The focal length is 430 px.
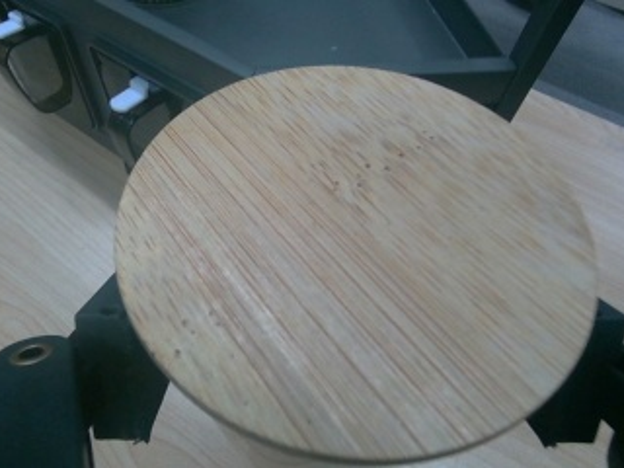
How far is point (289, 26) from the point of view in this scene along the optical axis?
0.781 feet

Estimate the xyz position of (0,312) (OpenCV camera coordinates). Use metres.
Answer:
(-0.191, 0.049, 0.248)

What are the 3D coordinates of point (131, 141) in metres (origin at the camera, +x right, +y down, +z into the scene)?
(-0.099, -0.051, 0.226)

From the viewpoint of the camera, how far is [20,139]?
329 mm

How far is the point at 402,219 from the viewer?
0.065 metres

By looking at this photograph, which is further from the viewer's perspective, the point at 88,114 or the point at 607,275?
the point at 607,275

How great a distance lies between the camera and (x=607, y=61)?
1625mm

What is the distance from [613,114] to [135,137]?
1.671m

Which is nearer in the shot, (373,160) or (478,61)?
(373,160)

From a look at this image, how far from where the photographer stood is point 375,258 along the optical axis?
6.1cm

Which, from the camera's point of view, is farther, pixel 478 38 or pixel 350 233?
pixel 478 38

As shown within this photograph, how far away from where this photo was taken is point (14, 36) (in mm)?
243

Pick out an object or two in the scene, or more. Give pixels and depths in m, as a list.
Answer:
- jar lid (357, 258): 0.061 m

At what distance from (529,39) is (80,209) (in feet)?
0.957

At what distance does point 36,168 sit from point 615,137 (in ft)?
1.658

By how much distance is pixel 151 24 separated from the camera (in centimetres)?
19.5

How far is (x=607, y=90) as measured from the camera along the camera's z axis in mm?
1522

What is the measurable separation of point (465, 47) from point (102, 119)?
0.236 metres
